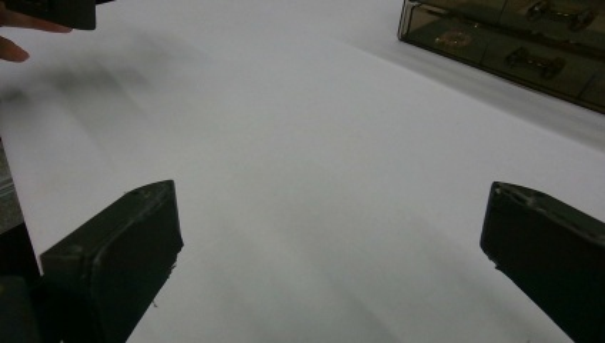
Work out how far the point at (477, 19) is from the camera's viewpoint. Approximately 24.1 cm.
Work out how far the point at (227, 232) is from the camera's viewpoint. Approximately 16.1 cm.
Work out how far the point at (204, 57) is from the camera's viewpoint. Approximately 29.6 cm.
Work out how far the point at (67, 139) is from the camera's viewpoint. Approximately 21.9 cm.
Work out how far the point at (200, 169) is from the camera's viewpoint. Approximately 19.4 cm.
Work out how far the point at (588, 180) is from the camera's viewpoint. Approximately 17.5 cm.
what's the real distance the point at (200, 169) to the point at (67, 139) That's roughly 10.9 cm.
